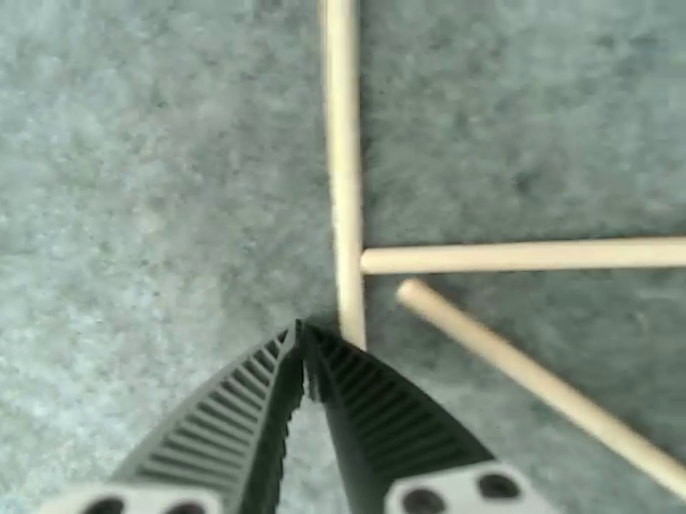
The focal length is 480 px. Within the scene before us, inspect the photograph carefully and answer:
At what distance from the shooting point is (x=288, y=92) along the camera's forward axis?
10.5 centimetres

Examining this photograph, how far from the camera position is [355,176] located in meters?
0.106

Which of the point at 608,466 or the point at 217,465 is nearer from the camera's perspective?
the point at 217,465

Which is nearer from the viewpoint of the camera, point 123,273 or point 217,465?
point 217,465

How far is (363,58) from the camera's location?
3.95 inches

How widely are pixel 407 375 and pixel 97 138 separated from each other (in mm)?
93

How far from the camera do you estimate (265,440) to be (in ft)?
0.276

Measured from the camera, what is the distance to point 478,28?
9.5cm

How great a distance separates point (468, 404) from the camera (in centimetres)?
11.5

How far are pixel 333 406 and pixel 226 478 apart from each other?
2.7cm

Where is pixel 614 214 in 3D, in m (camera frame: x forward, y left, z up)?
(0.099, -0.056, 0.009)

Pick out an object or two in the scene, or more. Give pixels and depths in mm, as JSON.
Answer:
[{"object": "loose chopstick", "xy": [344, 161], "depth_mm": 105}]

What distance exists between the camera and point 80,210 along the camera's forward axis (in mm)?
122

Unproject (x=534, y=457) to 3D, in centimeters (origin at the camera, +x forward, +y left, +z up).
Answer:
(11.5, -4.6, -4.7)

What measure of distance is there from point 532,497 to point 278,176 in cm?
7.9

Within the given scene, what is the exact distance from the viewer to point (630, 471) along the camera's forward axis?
4.39 inches

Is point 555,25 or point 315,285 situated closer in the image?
point 555,25

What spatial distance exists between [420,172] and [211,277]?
0.056 metres
